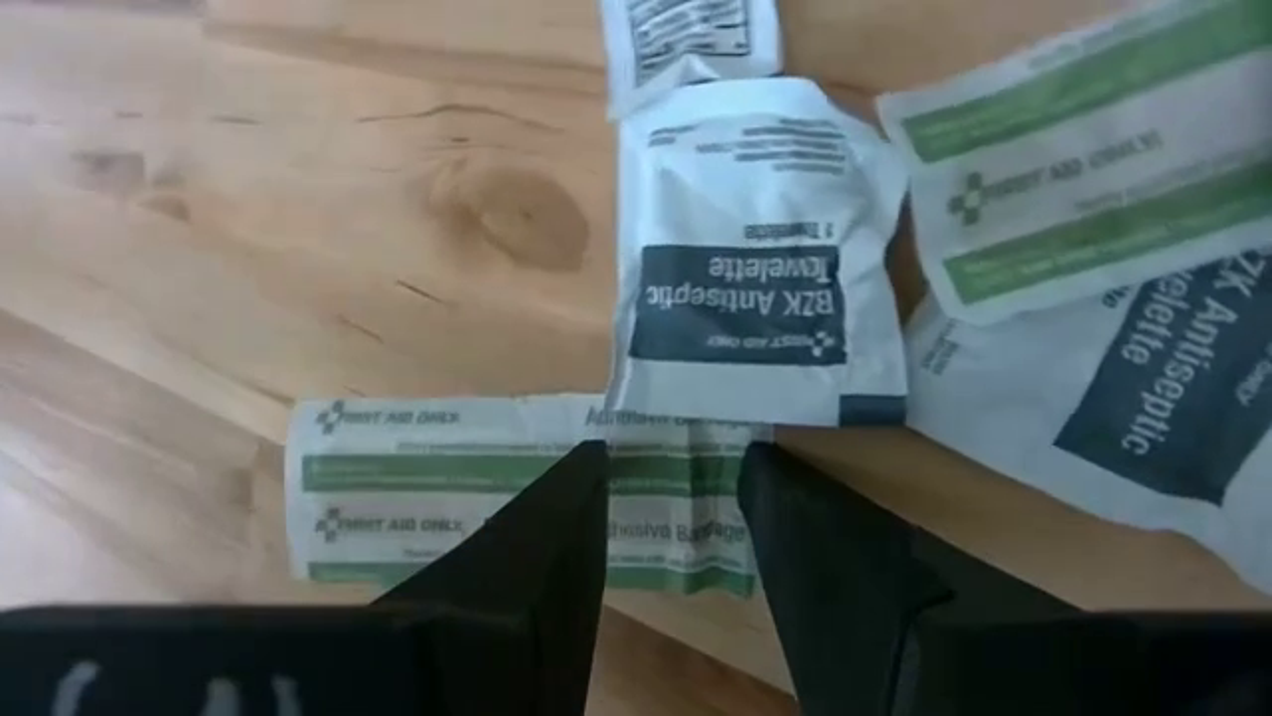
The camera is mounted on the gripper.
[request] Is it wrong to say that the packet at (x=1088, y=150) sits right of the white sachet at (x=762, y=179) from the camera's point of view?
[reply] No.
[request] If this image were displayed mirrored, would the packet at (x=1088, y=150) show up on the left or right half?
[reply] Left.
